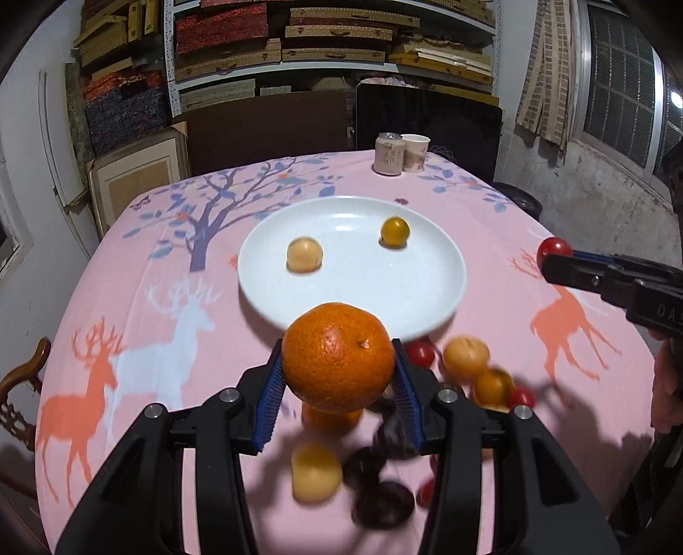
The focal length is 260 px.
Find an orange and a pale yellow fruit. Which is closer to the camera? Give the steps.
Orange: at (337, 351), depth ≈ 9.0 cm
Pale yellow fruit: at (316, 467), depth ≈ 13.3 cm
Depths: 9.0 < 13.3
Answer: orange
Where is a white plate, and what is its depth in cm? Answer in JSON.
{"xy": [413, 287], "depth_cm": 28.7}
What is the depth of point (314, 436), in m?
0.18
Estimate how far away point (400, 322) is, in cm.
25.2
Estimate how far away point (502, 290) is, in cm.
29.3
